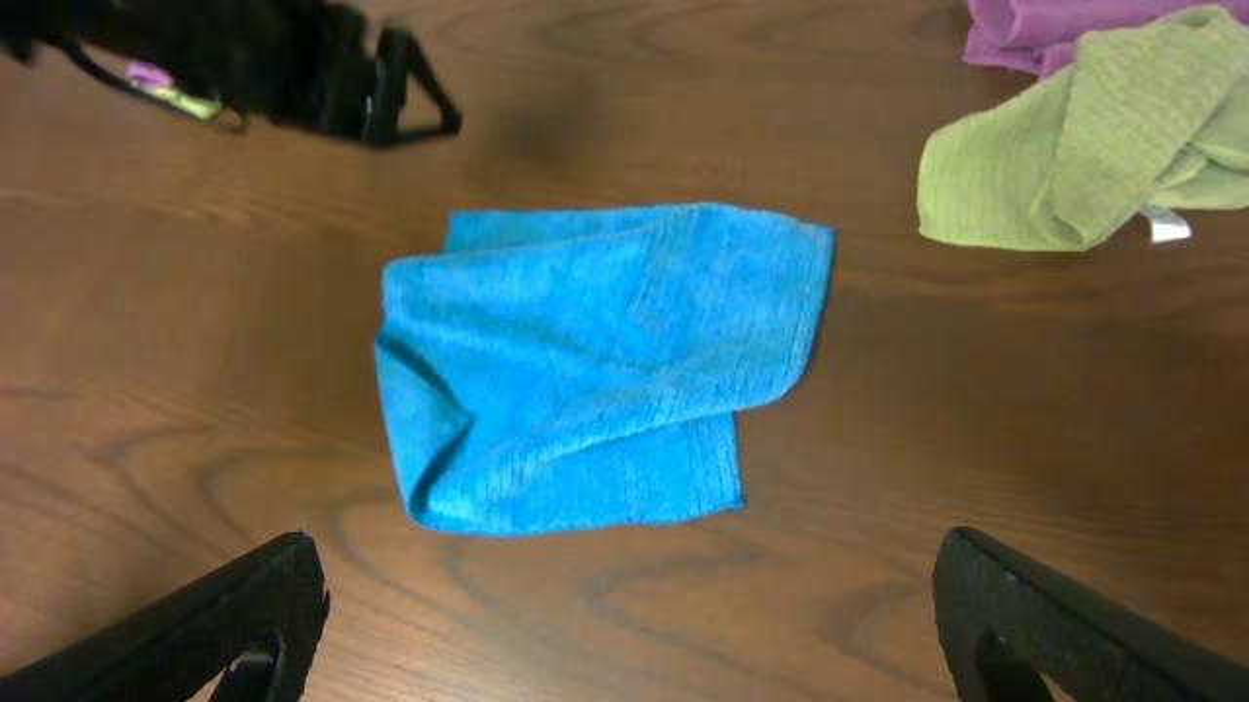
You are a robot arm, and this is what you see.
Quick check: width of the blue cloth @ column 596, row 328? Use millimeters. Tell me briefly.
Answer: About 291 mm across.
Guess how far the green cloth @ column 1121, row 137 is from the lens. Use millimeters. Tell me briefly.
Answer: Depth: 380 mm.
